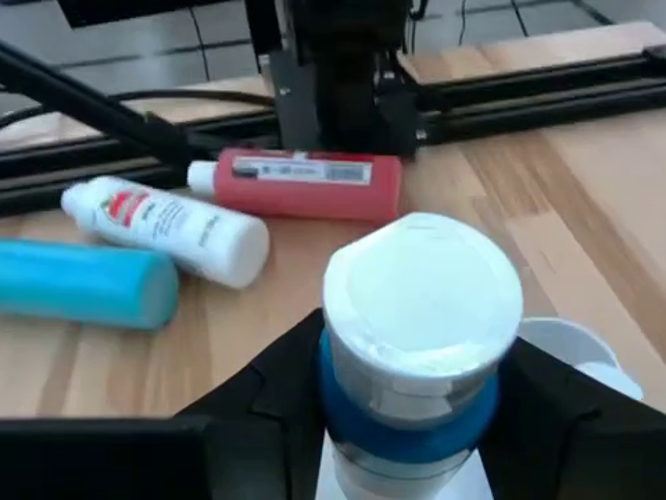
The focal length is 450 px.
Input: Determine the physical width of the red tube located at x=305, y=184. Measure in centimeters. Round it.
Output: 5 cm
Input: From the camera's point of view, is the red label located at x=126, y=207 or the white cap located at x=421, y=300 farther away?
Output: The red label
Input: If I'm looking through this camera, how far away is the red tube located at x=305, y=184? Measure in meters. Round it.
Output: 0.33 m
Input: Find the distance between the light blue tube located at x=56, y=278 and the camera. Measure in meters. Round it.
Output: 0.28 m
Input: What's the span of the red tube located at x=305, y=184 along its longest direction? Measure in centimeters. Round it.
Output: 14 cm
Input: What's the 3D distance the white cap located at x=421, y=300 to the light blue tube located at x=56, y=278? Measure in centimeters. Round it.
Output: 29 cm
